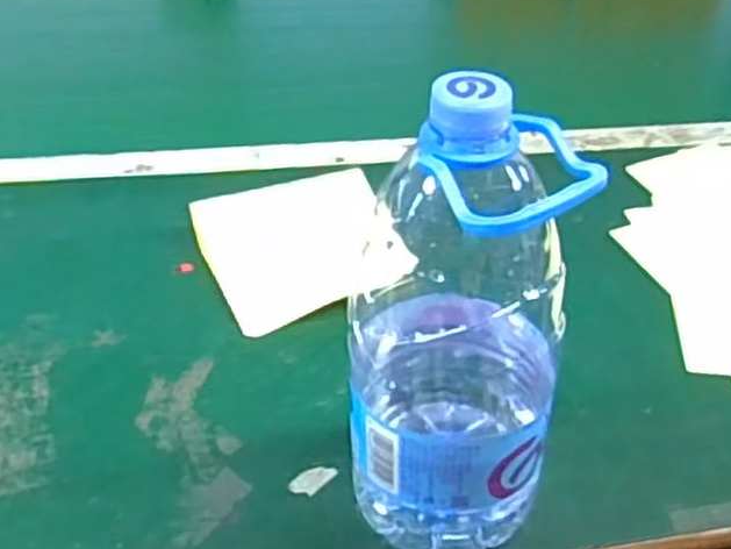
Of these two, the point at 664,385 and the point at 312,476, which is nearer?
the point at 312,476

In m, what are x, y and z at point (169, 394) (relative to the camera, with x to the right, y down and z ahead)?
(-0.120, 0.075, 0.552)

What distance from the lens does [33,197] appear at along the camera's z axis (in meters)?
0.723

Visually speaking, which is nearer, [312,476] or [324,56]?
[312,476]

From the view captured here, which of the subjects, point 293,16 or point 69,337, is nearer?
point 69,337

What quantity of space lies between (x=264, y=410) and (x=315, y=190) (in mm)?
181

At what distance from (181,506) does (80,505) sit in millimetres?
54

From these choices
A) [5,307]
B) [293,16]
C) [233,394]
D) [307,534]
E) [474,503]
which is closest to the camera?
[474,503]

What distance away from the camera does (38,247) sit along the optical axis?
0.663 m

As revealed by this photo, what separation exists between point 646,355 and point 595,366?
42mm

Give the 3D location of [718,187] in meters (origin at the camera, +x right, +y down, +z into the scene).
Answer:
(0.357, -0.087, 0.836)

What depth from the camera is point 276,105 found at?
1.459 metres

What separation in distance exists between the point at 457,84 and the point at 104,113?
123.5cm

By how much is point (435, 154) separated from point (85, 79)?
1.215 meters

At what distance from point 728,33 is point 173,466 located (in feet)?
3.704

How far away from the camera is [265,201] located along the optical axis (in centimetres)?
65.0

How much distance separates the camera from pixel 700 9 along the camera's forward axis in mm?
1286

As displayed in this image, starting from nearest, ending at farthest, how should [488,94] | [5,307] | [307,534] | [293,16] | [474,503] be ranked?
[488,94] → [474,503] → [307,534] → [5,307] → [293,16]

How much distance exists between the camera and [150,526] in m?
0.479

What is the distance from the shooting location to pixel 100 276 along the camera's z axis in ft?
2.094

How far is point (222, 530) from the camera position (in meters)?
0.475

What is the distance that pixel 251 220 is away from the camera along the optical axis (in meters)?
0.645

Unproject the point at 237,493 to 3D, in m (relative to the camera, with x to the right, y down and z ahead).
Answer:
(-0.070, 0.124, 0.494)
